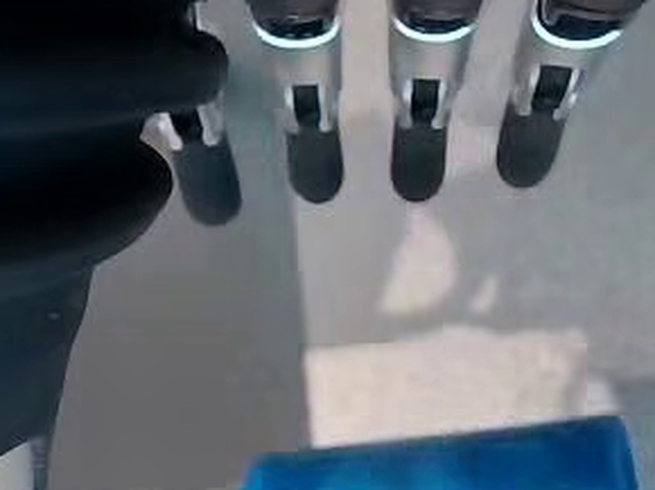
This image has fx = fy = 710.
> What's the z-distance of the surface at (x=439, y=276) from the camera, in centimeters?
49.1
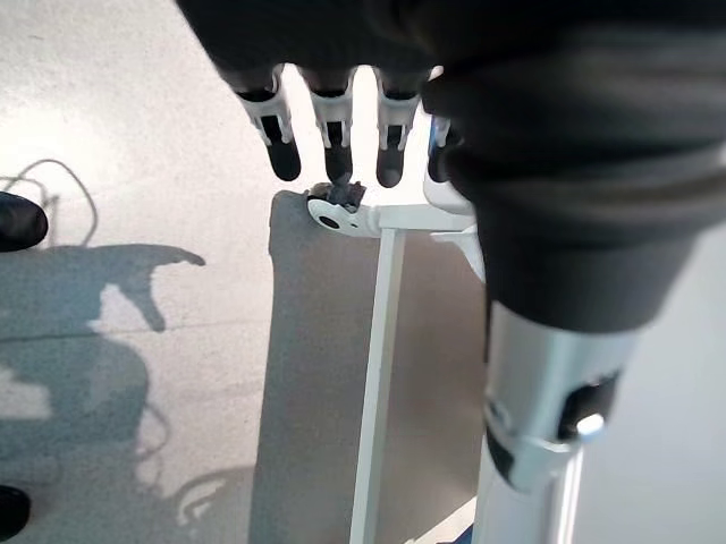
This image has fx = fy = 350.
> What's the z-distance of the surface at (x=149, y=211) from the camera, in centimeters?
49.8
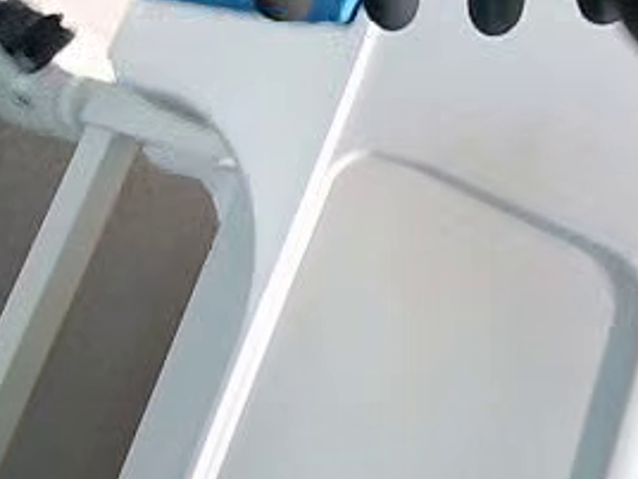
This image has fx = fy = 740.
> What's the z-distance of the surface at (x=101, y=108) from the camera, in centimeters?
52.6
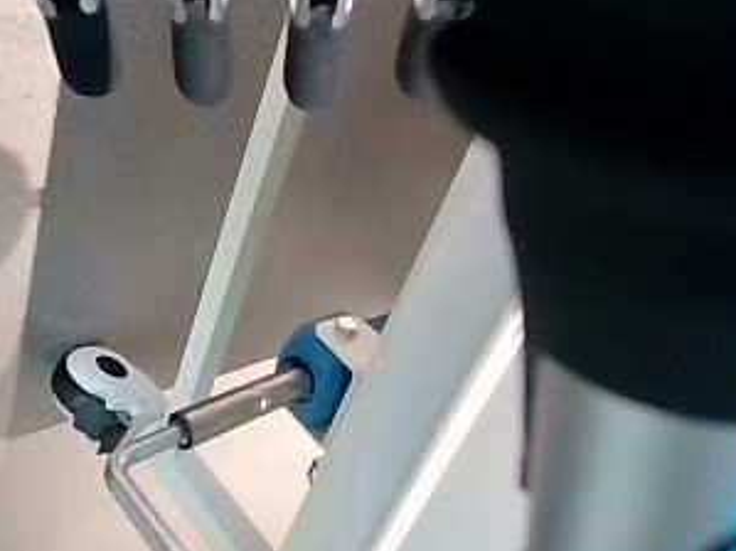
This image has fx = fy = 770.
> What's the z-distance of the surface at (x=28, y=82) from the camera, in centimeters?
64.3
